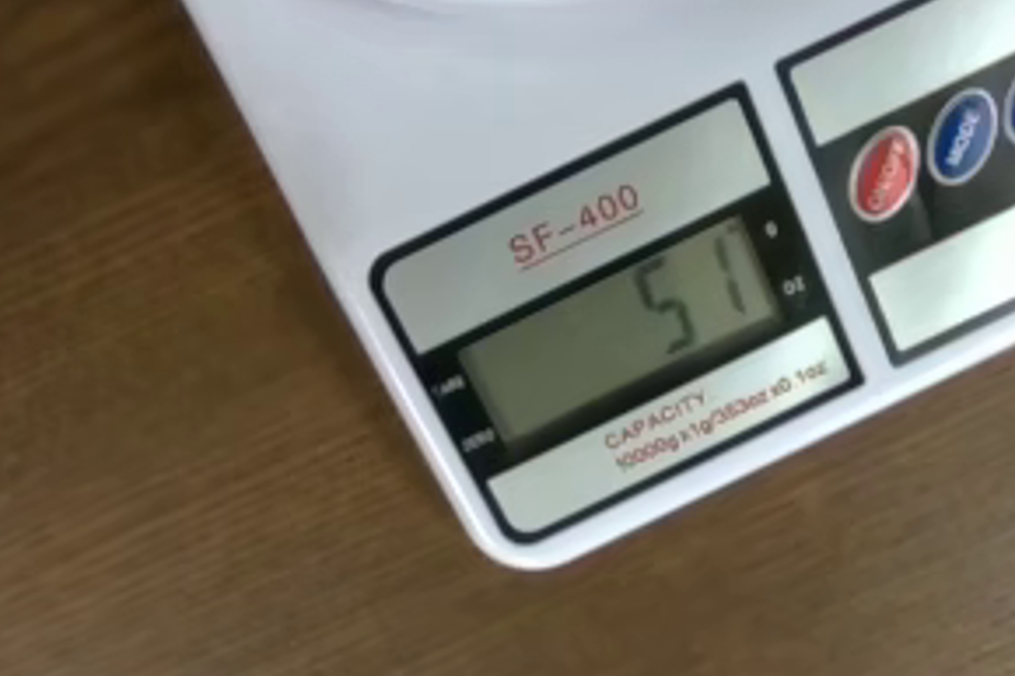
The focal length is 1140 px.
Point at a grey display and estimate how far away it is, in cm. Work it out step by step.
Pixel: (677, 302)
Opposite edges: (481, 399), (759, 267)
Size in the image = sqrt((759 - 481)^2 + (399 - 267)^2) = 308 px
Physical size: about 5.1 cm
Depth = focal length * physical size / size in the image = 1140 * 5.1 / 308 = 18.9 cm
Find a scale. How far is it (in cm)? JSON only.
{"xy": [740, 99], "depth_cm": 18.2}
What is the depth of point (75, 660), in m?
0.210
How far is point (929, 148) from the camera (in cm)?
18.8
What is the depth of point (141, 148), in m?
0.196
